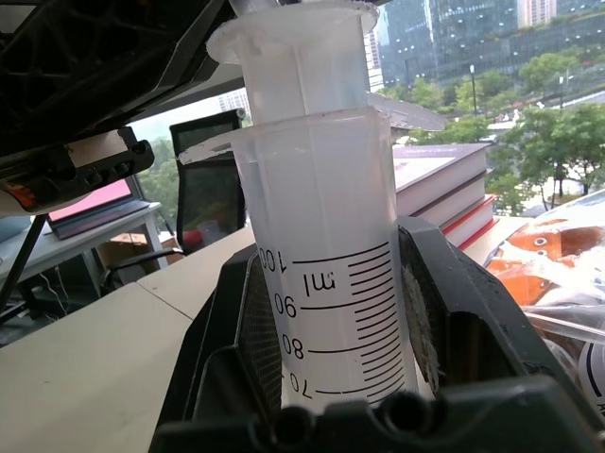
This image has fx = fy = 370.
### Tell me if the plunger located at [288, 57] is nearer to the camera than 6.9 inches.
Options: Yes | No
Yes

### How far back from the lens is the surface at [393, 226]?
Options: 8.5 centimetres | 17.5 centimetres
8.5 centimetres

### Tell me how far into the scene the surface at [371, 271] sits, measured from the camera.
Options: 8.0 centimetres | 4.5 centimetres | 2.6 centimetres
8.0 centimetres

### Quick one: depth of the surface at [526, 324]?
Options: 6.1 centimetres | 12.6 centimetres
6.1 centimetres

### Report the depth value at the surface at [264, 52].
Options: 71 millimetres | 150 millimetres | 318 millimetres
71 millimetres

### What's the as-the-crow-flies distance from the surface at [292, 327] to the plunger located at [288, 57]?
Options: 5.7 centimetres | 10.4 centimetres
5.7 centimetres

